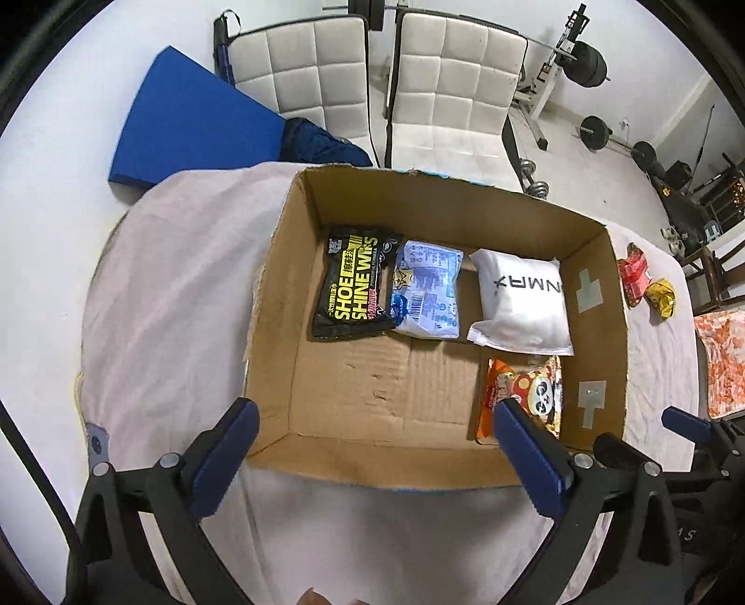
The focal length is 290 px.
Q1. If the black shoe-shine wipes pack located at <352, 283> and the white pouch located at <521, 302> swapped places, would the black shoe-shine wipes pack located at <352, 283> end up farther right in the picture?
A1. yes

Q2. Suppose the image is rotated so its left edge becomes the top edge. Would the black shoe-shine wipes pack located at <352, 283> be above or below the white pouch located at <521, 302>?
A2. above

